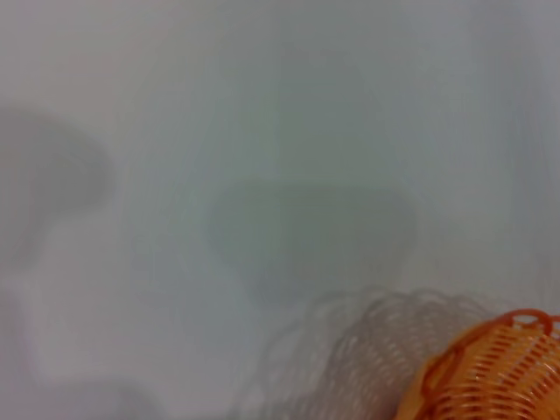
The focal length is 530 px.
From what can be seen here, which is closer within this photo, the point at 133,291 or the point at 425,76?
the point at 133,291

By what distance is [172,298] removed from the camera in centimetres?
18.4

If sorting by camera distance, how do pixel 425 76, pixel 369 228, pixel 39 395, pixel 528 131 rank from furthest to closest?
pixel 528 131 > pixel 425 76 > pixel 369 228 > pixel 39 395

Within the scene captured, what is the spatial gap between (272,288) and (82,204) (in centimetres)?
7.8

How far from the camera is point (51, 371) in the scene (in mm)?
157

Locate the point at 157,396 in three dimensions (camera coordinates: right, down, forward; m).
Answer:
(-0.038, 0.060, 0.173)

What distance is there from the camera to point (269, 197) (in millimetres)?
219

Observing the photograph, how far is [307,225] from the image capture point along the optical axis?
22.8 centimetres

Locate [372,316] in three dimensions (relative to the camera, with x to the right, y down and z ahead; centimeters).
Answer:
(4.4, 4.6, 23.8)

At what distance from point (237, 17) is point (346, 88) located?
65 millimetres

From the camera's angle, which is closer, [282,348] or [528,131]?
[282,348]

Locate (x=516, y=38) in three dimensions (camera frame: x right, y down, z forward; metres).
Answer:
(0.173, -0.124, 0.383)

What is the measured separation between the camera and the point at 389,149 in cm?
27.3

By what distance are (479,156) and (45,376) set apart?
0.863ft

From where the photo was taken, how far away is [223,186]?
0.207 meters

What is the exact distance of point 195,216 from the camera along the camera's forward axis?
19.6 cm

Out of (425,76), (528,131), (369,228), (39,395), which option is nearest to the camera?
(39,395)

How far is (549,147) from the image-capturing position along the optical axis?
1.235 ft

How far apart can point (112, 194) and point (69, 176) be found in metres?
0.015

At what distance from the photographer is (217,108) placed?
21.4cm

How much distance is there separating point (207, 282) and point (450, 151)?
0.578ft

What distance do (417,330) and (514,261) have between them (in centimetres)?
10.0

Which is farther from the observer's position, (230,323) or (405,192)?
(405,192)
